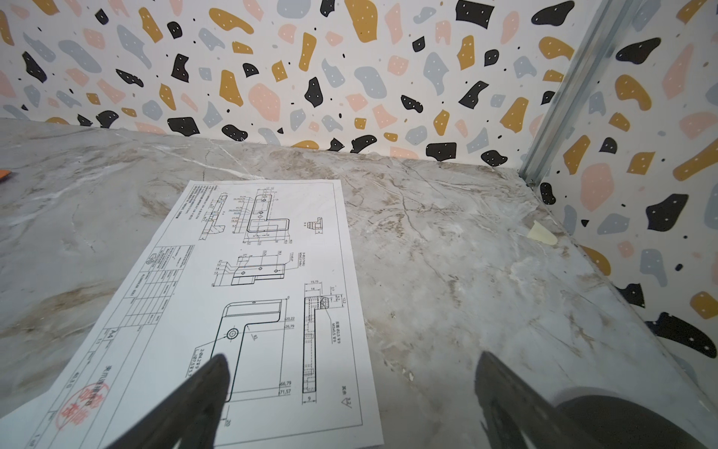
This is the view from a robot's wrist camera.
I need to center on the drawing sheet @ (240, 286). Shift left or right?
left
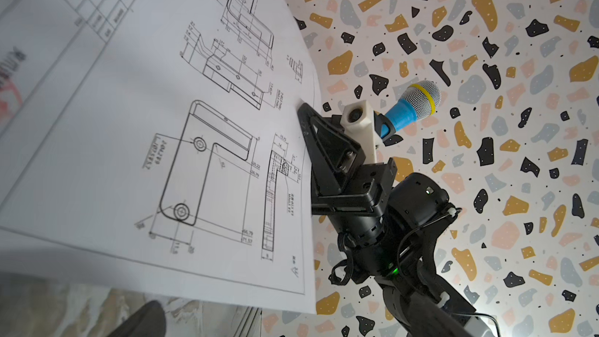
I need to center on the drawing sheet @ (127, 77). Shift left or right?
left
